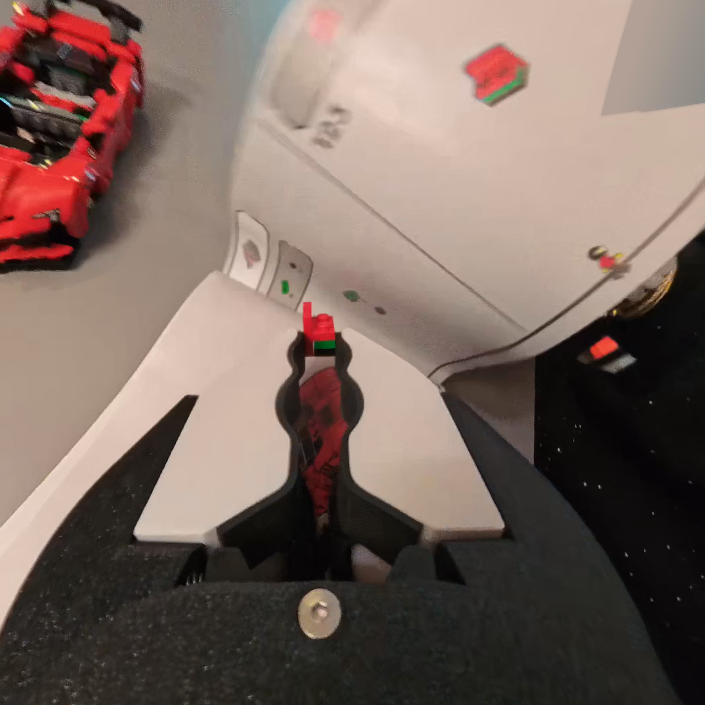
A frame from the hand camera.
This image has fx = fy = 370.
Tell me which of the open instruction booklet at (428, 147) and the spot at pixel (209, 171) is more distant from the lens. spot at pixel (209, 171)
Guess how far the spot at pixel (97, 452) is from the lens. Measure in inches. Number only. 5.1
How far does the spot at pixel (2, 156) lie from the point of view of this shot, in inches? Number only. 6.0
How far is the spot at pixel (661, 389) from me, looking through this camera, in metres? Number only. 0.258
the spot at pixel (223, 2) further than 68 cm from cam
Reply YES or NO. NO.
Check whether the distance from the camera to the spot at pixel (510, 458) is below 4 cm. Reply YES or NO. NO.
